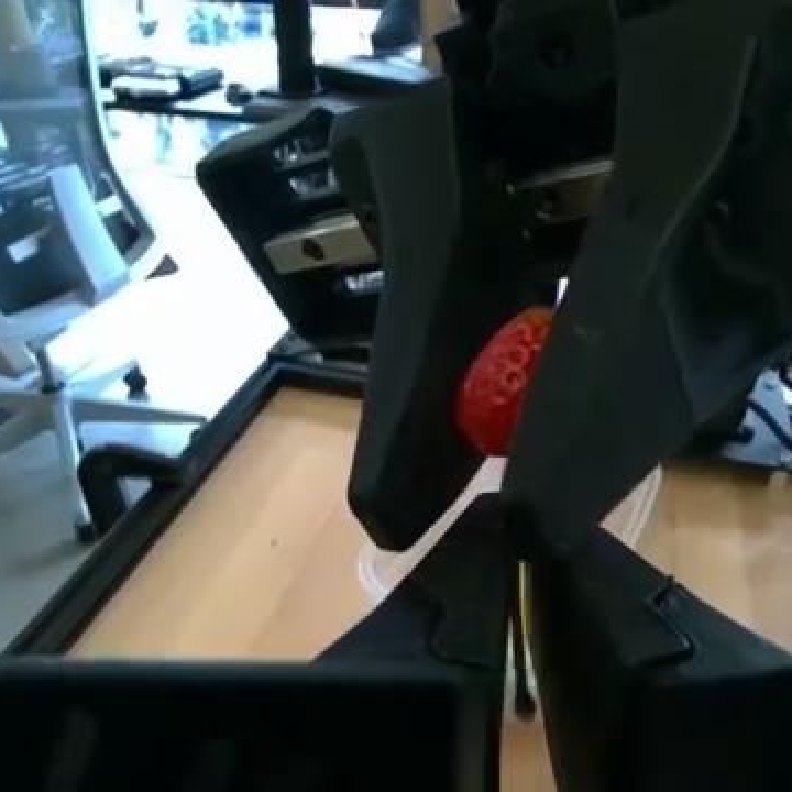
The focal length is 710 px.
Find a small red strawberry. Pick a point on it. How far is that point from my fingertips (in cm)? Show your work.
Where the fingertips would meet: at (519, 526), depth ~ 11.0 cm
Small red strawberry: at (502, 366), depth ~ 11.3 cm
Forward = object depth - fingertip depth = 11.3 - 11.0 = 0.3 cm
Right of the fingertips ~ -0.2 cm
Down from the fingertips ~ -2.5 cm
Straight-line distance = sqrt(forward**2 + right**2 + down**2) = sqrt(0.3**2 + (-0.2)**2 + (-2.5)**2) = 2.5 cm
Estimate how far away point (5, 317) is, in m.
1.35
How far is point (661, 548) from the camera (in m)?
0.48
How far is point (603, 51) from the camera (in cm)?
13.7
